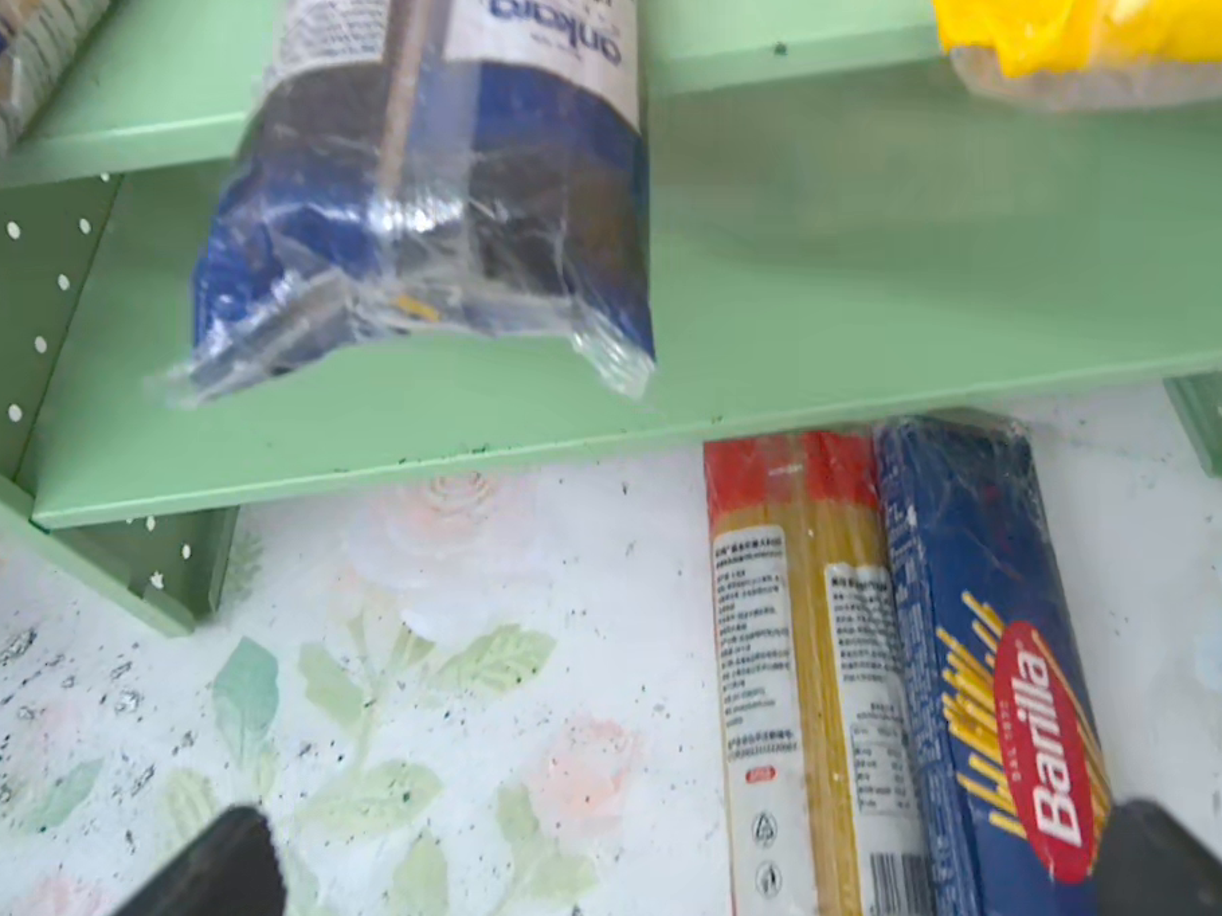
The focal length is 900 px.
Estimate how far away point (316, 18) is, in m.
0.162
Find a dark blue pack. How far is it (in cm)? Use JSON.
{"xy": [1013, 774], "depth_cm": 32.5}
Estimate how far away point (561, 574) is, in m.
0.432
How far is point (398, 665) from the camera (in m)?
0.414
